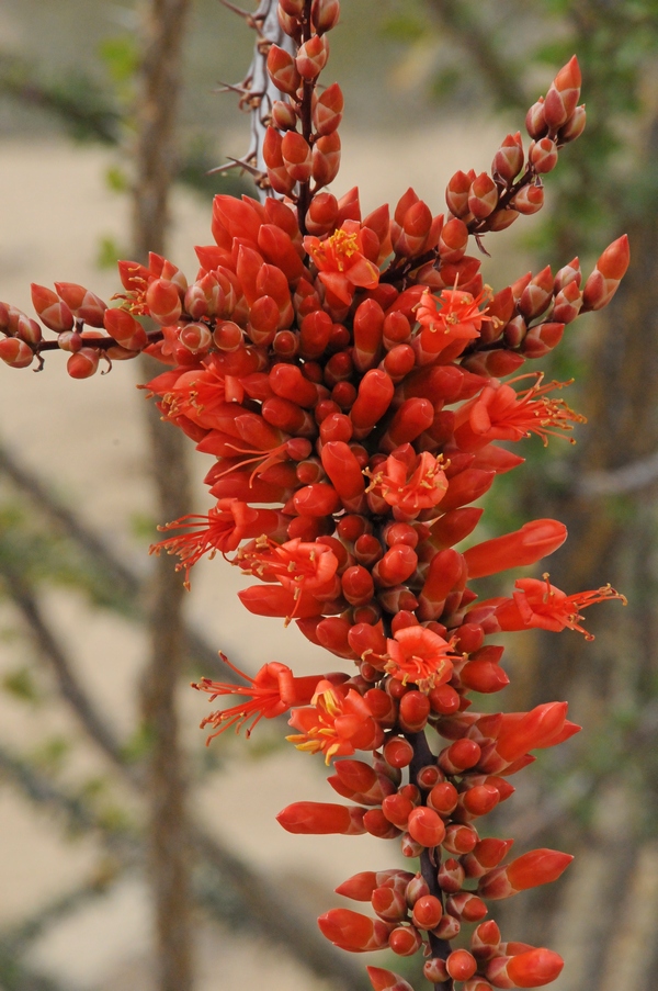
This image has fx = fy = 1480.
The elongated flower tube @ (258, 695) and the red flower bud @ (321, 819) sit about 0.027 m from each other.
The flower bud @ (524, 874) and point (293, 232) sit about 0.131 m from each other.
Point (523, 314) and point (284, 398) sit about 0.049 m from each other.
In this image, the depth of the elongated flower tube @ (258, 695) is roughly 0.286 m.
